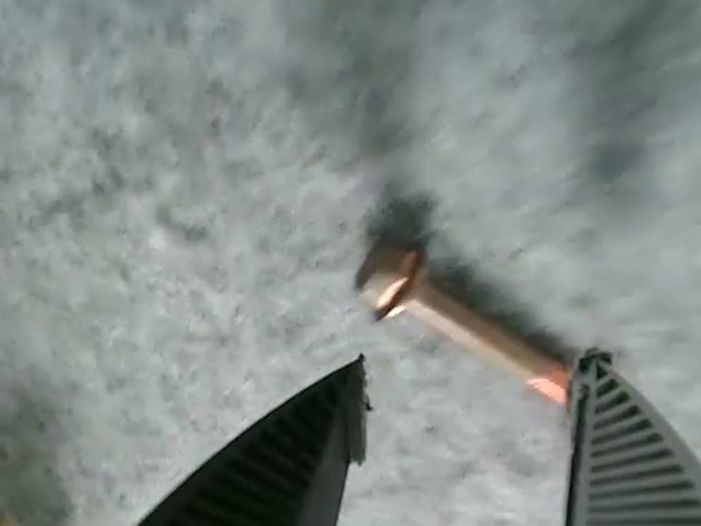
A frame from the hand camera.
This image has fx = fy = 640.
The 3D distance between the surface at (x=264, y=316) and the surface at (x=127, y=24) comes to 7.1 centimeters.
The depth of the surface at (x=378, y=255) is 14.9 centimeters.
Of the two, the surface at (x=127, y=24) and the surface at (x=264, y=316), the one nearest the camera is the surface at (x=127, y=24).
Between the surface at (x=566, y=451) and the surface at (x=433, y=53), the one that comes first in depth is the surface at (x=433, y=53).
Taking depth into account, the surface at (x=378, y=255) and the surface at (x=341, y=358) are 3.1 centimeters apart.
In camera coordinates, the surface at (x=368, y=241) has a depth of 14.8 centimeters.
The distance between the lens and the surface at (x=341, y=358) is 16.2 centimeters.
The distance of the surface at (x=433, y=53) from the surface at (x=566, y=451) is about 10.7 centimeters.
